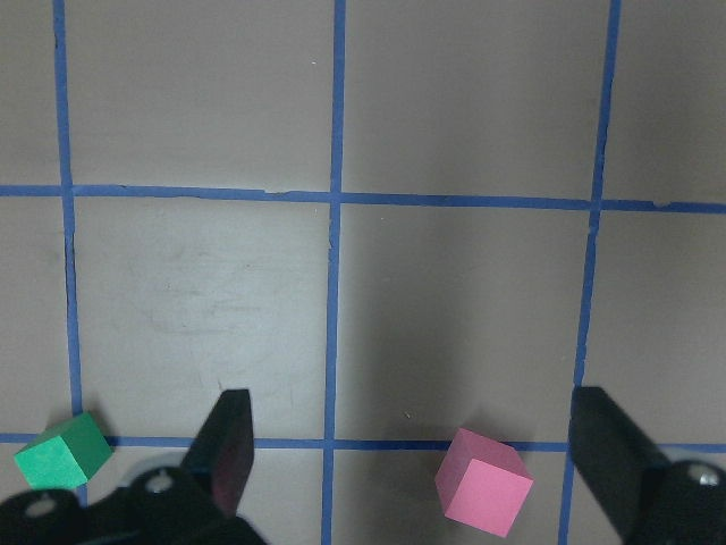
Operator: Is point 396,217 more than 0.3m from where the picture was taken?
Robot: Yes
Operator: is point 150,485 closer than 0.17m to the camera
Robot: Yes
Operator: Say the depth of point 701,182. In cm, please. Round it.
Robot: 49cm, roughly.
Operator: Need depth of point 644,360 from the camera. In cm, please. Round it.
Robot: I'd estimate 51cm.
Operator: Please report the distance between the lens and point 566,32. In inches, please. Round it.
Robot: It's roughly 18in from the lens.
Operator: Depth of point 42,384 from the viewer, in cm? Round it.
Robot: Estimated at 49cm.
